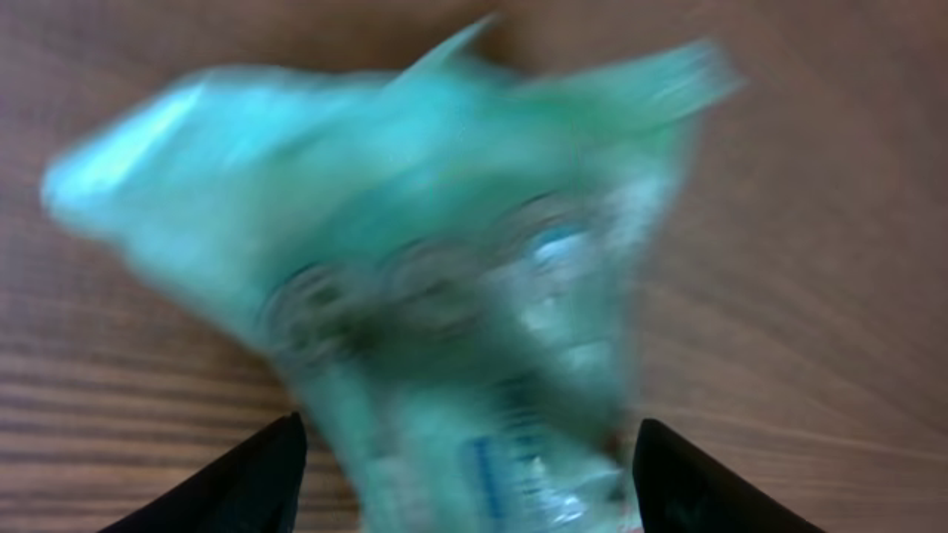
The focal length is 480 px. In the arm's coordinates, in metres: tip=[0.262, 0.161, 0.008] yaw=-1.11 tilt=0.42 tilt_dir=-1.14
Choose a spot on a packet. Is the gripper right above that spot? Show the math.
Packet: at (393, 219)
Where the gripper would land: (443, 398)
Offset right in the image ≈ -0.008 m
Offset up in the image ≈ 0.042 m
Image right, in the arm's axes = (cos(yaw), sin(yaw)) = (cos(-1.11), sin(-1.11)) = (0.445, -0.896)
Image up, in the arm's axes = (-sin(yaw), cos(yaw)) = (0.896, 0.445)
Move = offset right × image right + offset up × image up = -0.008 × (0.445, -0.896) + 0.042 × (0.896, 0.445) = (0.034, 0.026) m
Target = tip + move = (0.262, 0.161) + (0.034, 0.026) = (0.296, 0.187) m
Distance to move = √(0.034² + 0.026²) = 0.043 m
Lined up (within 0.02 m)? 0.043 ≥ 0.02, so no
